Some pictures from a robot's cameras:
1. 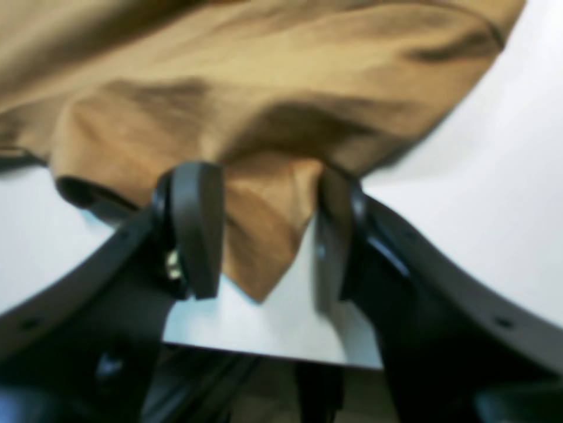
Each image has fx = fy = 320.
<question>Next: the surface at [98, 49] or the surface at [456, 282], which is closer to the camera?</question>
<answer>The surface at [456, 282].</answer>
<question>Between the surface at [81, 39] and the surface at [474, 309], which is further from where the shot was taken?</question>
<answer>The surface at [81, 39].</answer>
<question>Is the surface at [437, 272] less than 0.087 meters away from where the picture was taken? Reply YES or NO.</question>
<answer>YES.</answer>
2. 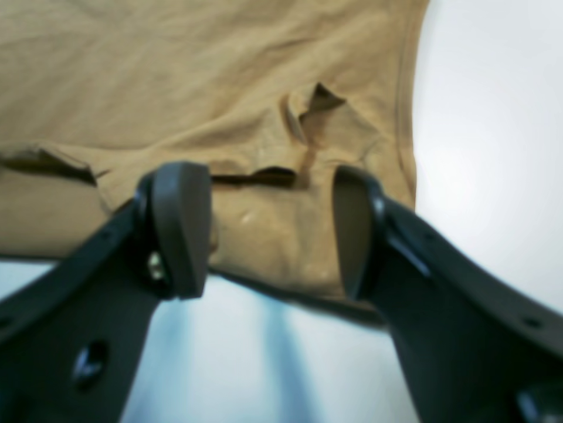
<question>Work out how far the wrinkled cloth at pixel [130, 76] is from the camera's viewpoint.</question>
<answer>0.251 meters.</answer>
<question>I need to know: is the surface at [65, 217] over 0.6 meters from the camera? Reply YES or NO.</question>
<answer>NO.</answer>
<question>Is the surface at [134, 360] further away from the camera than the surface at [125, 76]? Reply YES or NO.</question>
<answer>NO.</answer>
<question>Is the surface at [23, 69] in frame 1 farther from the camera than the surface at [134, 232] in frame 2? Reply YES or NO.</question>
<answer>YES.</answer>
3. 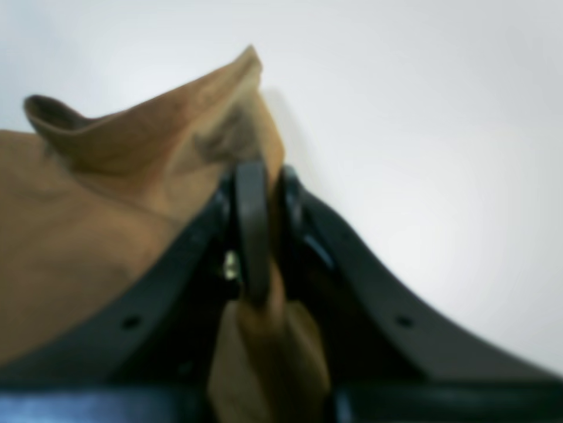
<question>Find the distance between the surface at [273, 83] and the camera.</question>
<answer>0.185 meters.</answer>
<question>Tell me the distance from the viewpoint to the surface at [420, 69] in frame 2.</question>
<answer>0.202 meters.</answer>
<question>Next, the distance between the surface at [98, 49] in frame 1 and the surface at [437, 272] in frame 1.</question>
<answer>0.144 meters.</answer>
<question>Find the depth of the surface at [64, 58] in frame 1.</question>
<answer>0.130 meters.</answer>
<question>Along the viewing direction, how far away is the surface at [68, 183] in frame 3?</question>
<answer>0.164 meters.</answer>
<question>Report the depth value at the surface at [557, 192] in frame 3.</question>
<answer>0.164 meters.</answer>
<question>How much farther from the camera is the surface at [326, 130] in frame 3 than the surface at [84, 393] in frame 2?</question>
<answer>0.114 meters.</answer>
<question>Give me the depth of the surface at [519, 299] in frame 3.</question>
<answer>0.152 meters.</answer>
